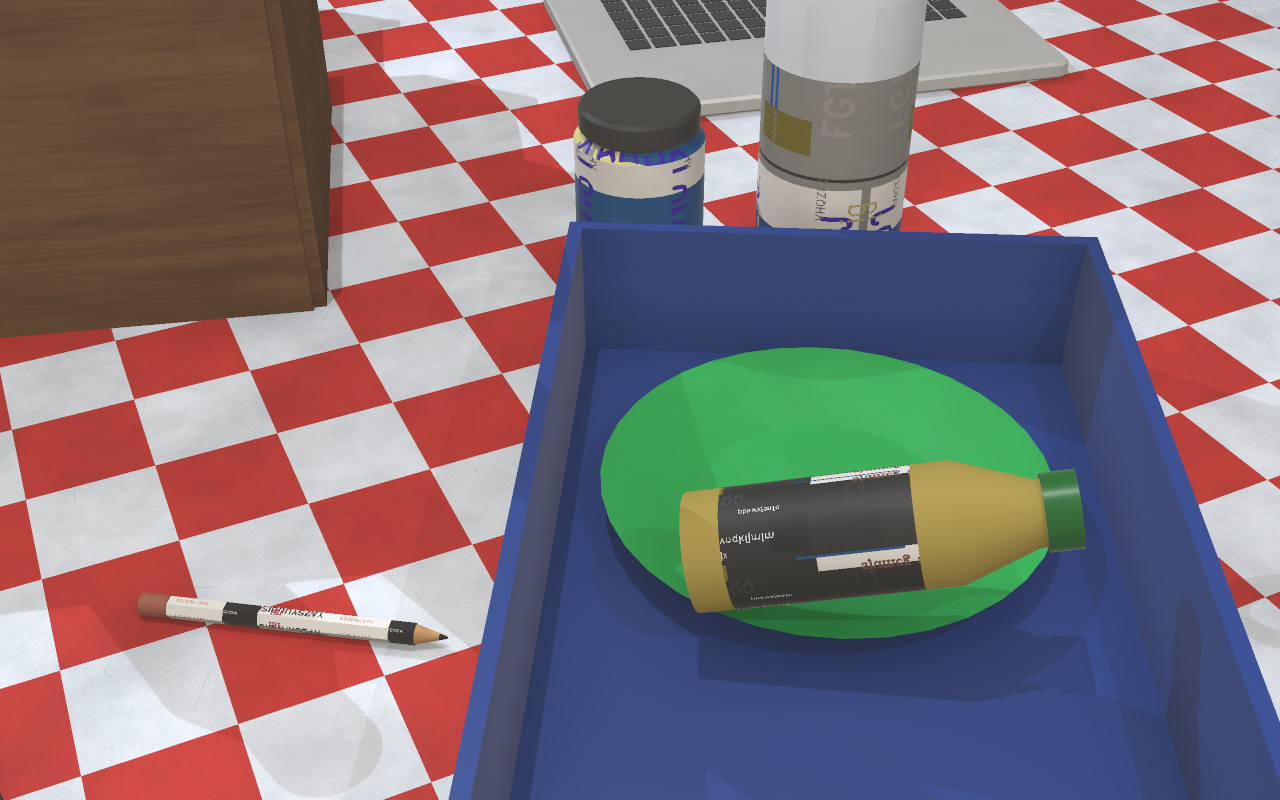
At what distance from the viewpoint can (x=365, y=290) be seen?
0.814m

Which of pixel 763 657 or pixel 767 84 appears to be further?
pixel 767 84

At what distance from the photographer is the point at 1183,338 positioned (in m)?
0.773

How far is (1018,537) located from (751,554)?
3.85 inches

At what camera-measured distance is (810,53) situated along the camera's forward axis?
2.212 ft

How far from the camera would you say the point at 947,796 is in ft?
1.733

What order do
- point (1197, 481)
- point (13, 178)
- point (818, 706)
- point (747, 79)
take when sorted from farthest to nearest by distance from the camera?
point (747, 79)
point (13, 178)
point (1197, 481)
point (818, 706)

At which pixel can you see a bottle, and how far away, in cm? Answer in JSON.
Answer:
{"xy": [869, 532], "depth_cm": 53.4}

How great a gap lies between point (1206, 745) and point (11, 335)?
0.618 meters

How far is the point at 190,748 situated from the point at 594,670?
6.18 inches

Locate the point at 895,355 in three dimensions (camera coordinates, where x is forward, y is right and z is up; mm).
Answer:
(752, 132, 23)

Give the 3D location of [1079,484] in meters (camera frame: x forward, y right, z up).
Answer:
(0.671, 0.203, -0.039)

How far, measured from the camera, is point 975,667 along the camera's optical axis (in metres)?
0.579

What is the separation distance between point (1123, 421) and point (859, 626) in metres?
0.157

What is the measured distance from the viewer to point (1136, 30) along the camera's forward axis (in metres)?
1.113

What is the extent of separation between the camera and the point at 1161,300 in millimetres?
803

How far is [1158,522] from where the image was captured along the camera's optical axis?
0.575 metres

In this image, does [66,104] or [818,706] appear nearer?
[818,706]
